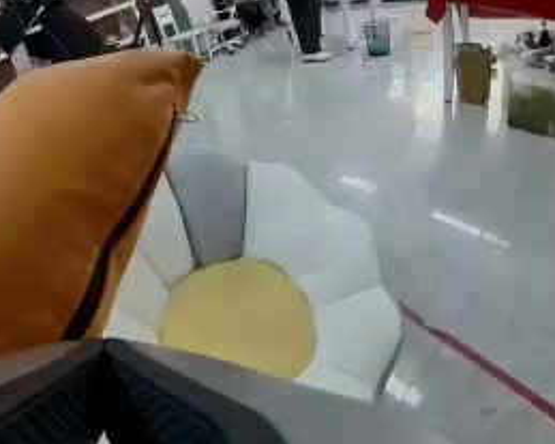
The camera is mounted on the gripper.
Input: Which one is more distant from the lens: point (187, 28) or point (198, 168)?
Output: Point (187, 28).
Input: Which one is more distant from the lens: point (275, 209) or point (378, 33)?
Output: Point (378, 33).
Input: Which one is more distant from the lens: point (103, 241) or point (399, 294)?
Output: Point (399, 294).
